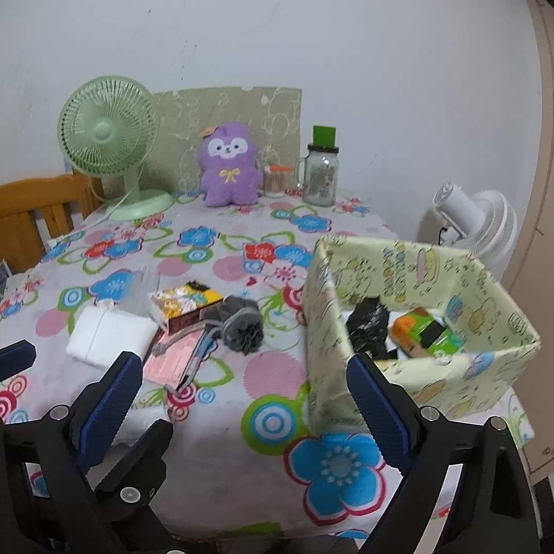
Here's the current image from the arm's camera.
Operator: For the pale green paper-covered box and the purple plush toy, whose distance to the camera is larger?
Robot: The purple plush toy
Operator: Tell me the width of the purple plush toy in the real world. (Unit: millimetres) A rough figure will do. Say it as you would aloud.
Robot: One hundred twenty-seven millimetres
Operator: Calculate the distance from the purple plush toy at pixel (227, 153) to the pale green paper-covered box at pixel (440, 279). (Unit: millimetres) A rough figure will do. Say it as you would aloud.
Robot: Five hundred two millimetres
